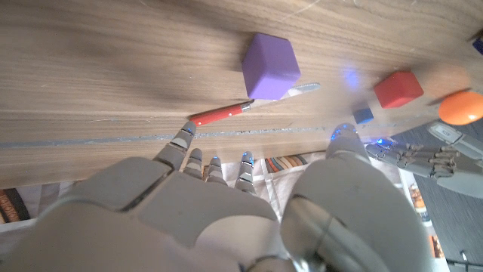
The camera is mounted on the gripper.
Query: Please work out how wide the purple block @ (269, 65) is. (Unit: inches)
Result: Roughly 2.2 in.
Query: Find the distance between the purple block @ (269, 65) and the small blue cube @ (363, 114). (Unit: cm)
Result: Close to 34.5 cm.
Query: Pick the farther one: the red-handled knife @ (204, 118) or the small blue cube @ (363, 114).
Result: The small blue cube is further.
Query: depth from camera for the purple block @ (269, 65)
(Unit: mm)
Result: It's about 146 mm away.
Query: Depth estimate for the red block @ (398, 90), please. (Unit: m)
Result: Depth: 0.263 m.
